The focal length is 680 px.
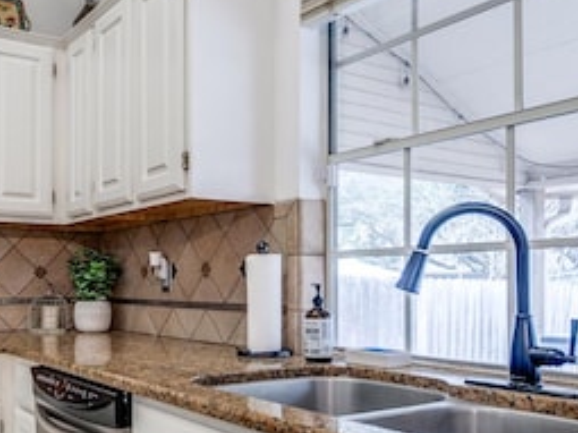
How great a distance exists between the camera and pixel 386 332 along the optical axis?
2.17 m

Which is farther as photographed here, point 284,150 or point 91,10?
point 91,10

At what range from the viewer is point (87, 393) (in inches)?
68.5

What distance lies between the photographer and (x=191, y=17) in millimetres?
2164

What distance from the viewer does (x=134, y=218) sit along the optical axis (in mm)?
2777

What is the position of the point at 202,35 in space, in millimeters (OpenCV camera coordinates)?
(-282, -566, 2183)

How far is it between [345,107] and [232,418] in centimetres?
135

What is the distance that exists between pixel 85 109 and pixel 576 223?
184 cm

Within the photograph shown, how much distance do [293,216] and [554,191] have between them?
77cm

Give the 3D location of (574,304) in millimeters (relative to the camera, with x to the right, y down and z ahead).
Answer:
(664, 217, 1742)

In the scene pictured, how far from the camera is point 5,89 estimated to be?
9.07 feet

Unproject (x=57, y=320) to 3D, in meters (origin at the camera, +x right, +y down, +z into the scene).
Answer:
(-1.08, 0.48, 3.03)

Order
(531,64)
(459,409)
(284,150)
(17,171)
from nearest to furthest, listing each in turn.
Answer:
1. (459,409)
2. (531,64)
3. (284,150)
4. (17,171)

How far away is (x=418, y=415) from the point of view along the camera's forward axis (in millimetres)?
1492

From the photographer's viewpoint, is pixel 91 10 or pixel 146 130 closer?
pixel 146 130

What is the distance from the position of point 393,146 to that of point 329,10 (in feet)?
1.52

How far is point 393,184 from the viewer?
2.21 m

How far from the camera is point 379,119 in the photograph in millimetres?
2266

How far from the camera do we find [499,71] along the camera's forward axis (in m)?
1.94

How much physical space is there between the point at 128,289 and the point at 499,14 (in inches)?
74.2

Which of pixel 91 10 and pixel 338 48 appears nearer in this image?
pixel 338 48

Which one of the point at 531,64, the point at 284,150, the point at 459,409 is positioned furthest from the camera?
the point at 284,150

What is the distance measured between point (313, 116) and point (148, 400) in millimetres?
1144
